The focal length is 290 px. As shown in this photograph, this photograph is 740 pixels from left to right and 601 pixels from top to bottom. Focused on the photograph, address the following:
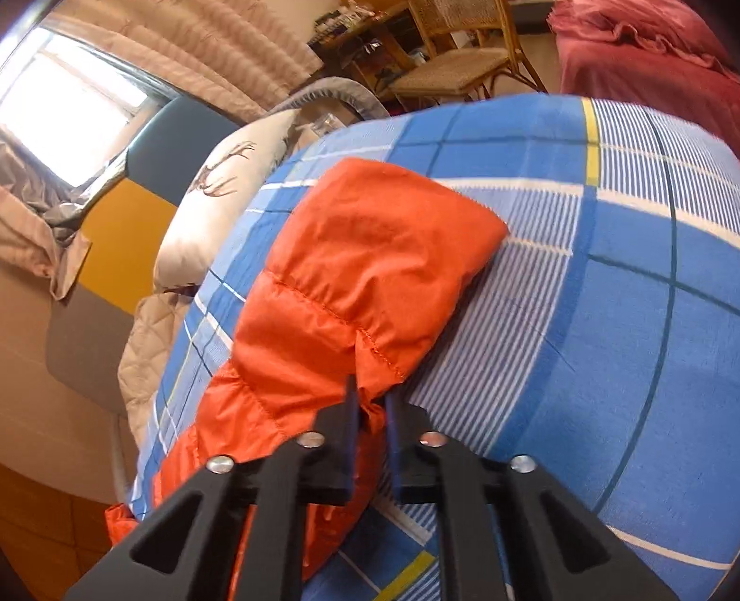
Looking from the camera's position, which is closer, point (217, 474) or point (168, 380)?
point (217, 474)

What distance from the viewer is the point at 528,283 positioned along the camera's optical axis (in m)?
0.112

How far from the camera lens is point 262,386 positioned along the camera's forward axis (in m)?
0.136

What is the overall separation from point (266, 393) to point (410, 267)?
0.093m

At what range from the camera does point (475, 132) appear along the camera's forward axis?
173 millimetres

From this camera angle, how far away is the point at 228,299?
27.3 cm

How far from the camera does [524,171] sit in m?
0.135

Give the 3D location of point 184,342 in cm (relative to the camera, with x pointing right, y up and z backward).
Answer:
(-23.1, -5.1, -30.8)

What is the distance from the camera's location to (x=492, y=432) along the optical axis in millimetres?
95

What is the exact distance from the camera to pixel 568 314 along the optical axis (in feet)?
0.314

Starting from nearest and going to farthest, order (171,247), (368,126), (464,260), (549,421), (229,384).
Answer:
(549,421) → (464,260) → (229,384) → (368,126) → (171,247)

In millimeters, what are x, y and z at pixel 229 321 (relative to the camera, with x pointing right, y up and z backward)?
(-133, -19, -254)

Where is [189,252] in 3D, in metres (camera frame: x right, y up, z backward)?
(-0.374, 0.103, -0.518)

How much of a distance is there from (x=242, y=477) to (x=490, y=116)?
9.67 inches

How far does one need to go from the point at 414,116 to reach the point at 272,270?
7.83 inches

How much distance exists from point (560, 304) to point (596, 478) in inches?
2.73

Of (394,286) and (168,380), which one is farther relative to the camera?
(168,380)

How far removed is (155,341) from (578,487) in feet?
2.849

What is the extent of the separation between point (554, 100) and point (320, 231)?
0.189 metres

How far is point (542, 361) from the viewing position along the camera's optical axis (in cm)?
9.6

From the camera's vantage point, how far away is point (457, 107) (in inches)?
7.89

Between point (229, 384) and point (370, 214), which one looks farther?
point (229, 384)

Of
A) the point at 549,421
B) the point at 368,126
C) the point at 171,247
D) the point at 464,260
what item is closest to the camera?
the point at 549,421
